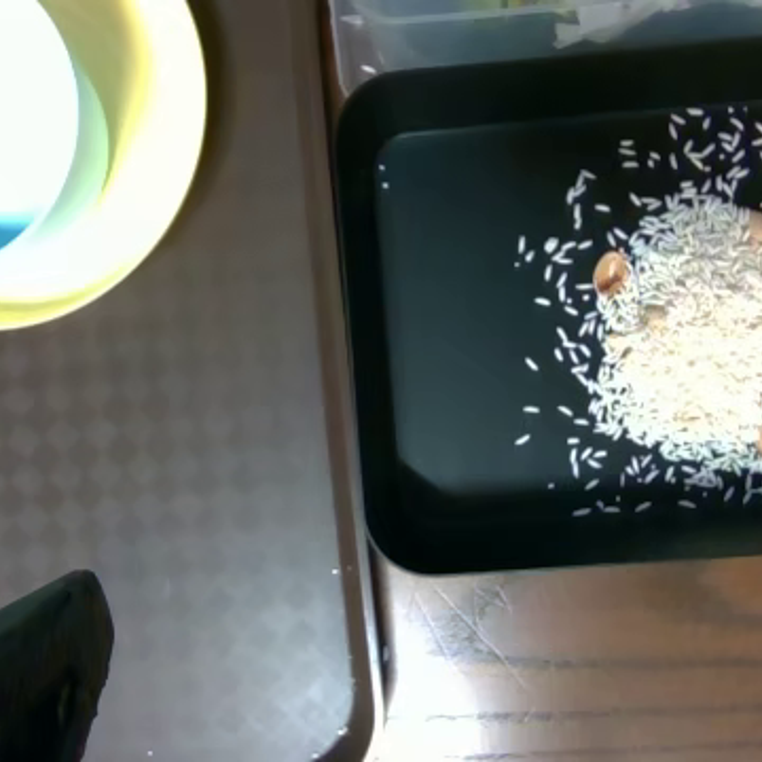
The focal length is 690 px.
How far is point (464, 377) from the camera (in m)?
0.291
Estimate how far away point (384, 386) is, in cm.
28.9
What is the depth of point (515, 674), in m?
0.297
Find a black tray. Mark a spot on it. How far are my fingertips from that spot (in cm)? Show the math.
Where the fingertips would meet: at (432, 629), depth ≈ 9.5 cm
Black tray: at (466, 140), depth ≈ 28.8 cm
Forward = object depth − fingertip depth = 28.8 − 9.5 = 19.3 cm
Right of the fingertips ≈ 1.4 cm
Down from the fingertips ≈ -13.4 cm
Total distance = √(forward² + right² + down²) = √(19.3² + 1.4² + (-13.4)²) = 23.5 cm
